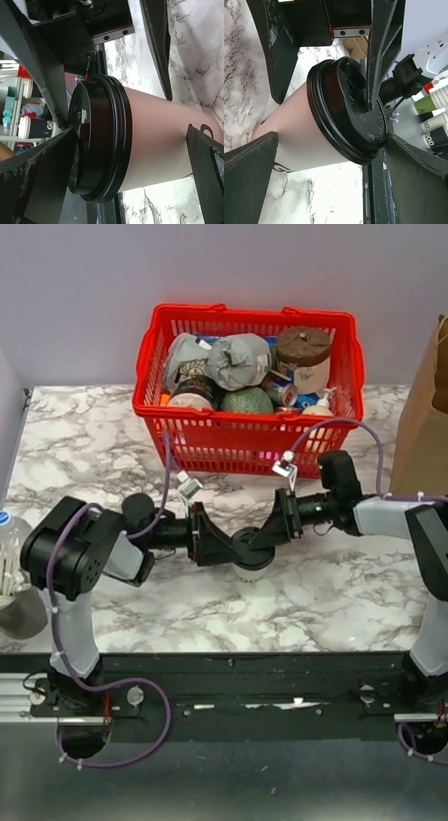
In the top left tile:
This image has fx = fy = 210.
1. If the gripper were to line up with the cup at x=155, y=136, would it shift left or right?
right
